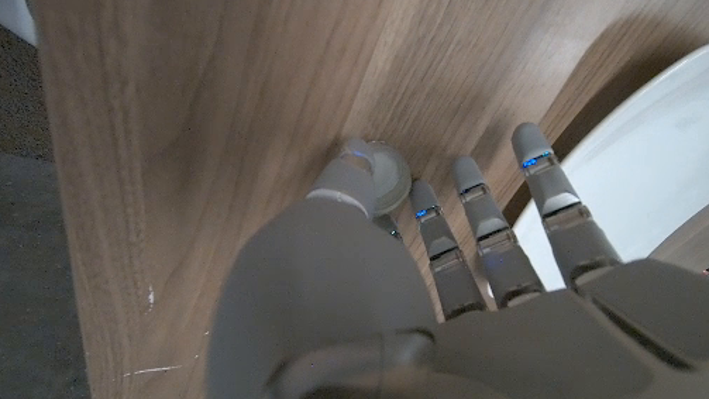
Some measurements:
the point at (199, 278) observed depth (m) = 0.182
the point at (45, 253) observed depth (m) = 0.786
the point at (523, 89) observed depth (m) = 0.155
